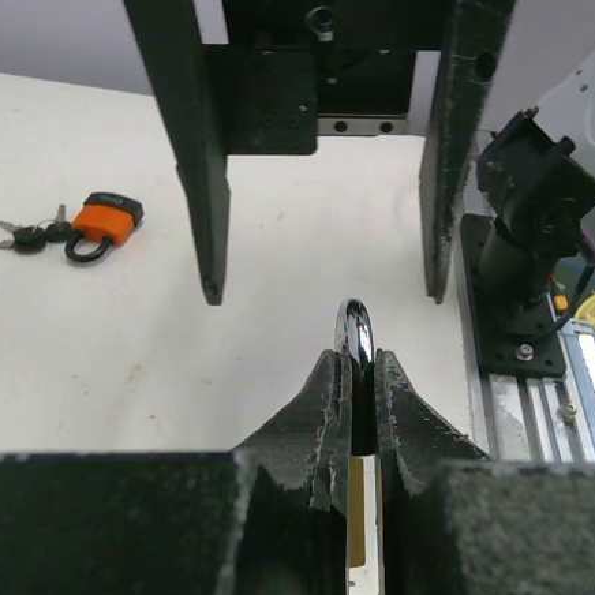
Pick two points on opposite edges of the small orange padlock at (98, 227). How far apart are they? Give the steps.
Actual size ~ 4.3 cm
Edge pixels: (78, 215), (123, 242)
Apparent size = sqrt((123 - 78)**2 + (242 - 215)**2) = 52 px
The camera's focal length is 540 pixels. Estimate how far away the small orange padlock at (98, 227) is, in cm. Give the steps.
Distance from the camera = focal length * actual size / apparent size = 540 * 4.3 / 52 = 44.7 cm
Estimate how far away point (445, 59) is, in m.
0.174
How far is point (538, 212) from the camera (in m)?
0.379
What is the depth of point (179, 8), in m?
0.155
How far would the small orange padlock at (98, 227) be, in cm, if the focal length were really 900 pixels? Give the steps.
Distance from the camera = focal length * actual size / apparent size = 900 * 4.3 / 52 = 74.4 cm
